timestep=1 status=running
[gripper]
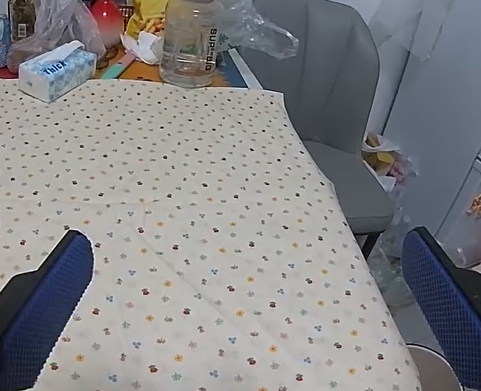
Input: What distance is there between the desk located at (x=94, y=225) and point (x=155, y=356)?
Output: 7.1 inches.
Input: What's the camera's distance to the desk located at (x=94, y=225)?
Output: 17.3 inches.
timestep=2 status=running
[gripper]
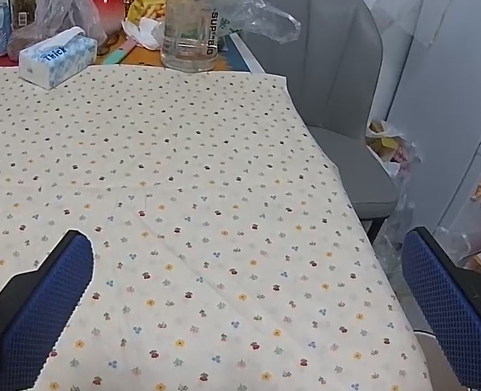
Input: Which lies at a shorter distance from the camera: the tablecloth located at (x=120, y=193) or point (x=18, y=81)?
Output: The tablecloth located at (x=120, y=193).
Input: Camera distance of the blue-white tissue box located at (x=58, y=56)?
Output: 23.9 inches.
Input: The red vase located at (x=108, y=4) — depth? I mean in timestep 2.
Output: 31.7 inches.
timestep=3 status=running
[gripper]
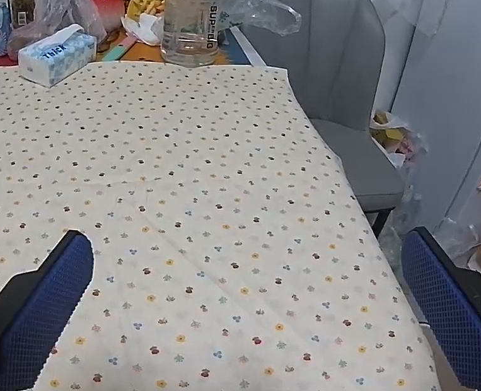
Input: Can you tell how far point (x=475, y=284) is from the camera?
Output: 3.3 inches.
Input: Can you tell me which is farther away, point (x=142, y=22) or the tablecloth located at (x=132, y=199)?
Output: Point (x=142, y=22).
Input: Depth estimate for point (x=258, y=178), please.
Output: 20.2 inches.
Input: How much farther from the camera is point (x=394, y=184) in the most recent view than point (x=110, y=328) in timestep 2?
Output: 28.2 inches.
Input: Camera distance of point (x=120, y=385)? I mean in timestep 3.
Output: 11.2 inches.
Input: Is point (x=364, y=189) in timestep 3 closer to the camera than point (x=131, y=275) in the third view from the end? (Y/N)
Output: N.
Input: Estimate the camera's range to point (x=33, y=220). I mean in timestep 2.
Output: 15.8 inches.
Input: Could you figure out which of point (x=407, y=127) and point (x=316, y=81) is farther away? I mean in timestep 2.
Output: Point (x=407, y=127).
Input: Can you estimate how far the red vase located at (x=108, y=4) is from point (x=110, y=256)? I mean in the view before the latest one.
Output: 26.9 inches.
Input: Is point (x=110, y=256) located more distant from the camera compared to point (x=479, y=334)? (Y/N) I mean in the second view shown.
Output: Y.
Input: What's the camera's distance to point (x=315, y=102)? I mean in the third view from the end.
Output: 48.7 inches.
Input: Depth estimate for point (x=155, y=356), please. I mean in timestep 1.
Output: 13.1 inches.
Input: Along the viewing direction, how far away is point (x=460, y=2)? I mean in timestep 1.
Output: 40.7 inches.
